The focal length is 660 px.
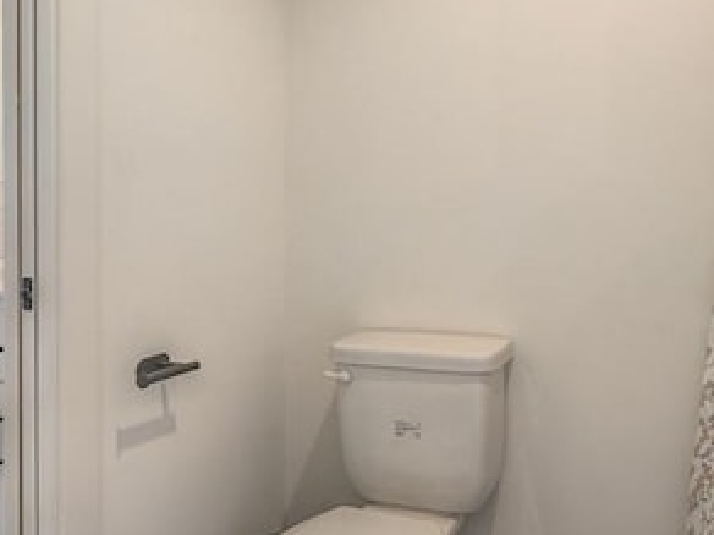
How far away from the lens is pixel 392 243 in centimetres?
180

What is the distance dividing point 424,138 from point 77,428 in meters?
1.06

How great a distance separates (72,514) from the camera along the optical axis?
1.28 metres

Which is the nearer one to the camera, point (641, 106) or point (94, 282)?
point (94, 282)

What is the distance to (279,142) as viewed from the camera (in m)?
1.88

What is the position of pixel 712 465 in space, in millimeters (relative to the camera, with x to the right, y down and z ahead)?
(753, 412, 1401)

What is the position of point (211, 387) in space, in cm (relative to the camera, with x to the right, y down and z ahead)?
(-35, 29, 166)

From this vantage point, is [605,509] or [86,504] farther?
[605,509]

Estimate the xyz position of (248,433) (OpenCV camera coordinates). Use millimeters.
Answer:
(-286, 436, 1818)

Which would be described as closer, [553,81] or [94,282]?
[94,282]

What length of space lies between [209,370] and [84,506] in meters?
0.42

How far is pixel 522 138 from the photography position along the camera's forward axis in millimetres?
1637

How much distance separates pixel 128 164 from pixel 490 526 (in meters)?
1.27

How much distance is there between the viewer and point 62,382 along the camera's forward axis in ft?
4.08

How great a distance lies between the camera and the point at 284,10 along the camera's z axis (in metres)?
1.85

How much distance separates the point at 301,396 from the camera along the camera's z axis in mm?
1968

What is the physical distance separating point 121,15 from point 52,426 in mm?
796

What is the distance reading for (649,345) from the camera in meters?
1.57

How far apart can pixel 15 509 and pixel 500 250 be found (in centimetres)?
118

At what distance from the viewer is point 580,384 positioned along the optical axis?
5.39 ft

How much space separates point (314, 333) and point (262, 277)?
0.23 metres
